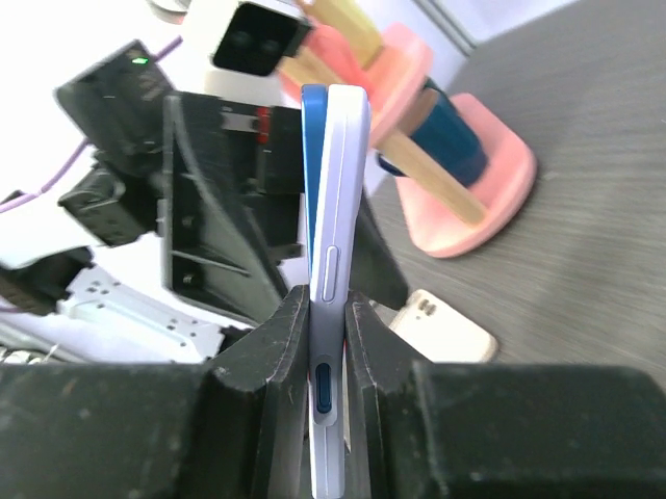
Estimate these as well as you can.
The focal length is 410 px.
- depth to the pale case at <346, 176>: 11.1cm
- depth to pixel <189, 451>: 3.1cm
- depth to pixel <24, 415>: 3.1cm
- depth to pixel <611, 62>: 46.7cm
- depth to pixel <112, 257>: 75.9cm
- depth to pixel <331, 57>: 40.9cm
